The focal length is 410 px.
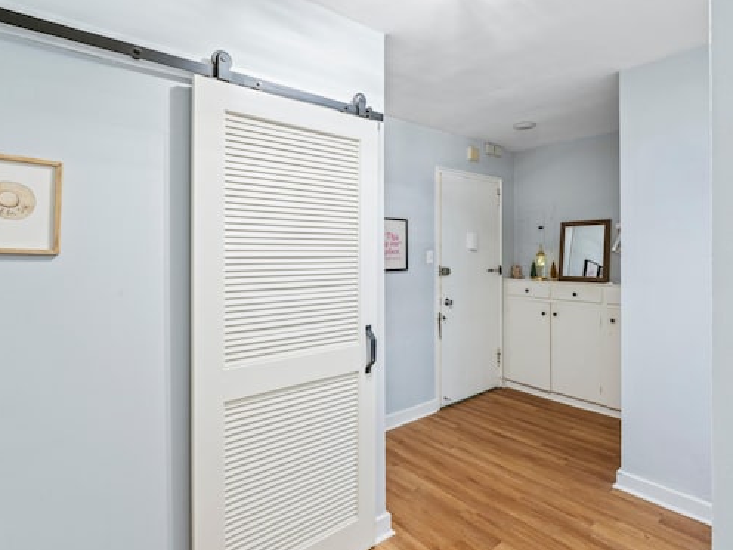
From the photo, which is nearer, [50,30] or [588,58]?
[50,30]

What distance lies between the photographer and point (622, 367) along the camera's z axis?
2.40 m

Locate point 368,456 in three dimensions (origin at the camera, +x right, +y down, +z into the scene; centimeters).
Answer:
(2, 86, 191)

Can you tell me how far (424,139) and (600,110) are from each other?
1.40 m

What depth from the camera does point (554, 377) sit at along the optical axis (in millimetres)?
3782

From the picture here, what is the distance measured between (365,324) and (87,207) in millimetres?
1129

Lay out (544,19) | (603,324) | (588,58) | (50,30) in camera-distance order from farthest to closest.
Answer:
(603,324), (588,58), (544,19), (50,30)

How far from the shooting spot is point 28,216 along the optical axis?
1252 millimetres

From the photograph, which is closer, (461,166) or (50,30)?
(50,30)

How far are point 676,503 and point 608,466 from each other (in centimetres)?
47

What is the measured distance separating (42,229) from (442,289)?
297 centimetres

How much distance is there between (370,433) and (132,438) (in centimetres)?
97

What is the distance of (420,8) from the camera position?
1837 mm

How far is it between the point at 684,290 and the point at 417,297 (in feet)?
6.32

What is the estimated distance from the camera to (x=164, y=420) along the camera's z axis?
4.76 ft

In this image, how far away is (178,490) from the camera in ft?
4.82

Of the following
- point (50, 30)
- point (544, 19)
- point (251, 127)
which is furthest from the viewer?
point (544, 19)

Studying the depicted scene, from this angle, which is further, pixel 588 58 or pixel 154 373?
pixel 588 58

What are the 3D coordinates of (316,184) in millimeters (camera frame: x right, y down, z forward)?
(-203, -383, 1753)

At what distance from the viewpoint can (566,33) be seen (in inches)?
78.7

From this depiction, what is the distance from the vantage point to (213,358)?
1.49m

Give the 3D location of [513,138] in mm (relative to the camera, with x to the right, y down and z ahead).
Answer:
(1440, -1325, 3893)

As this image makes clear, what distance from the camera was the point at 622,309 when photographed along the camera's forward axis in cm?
240
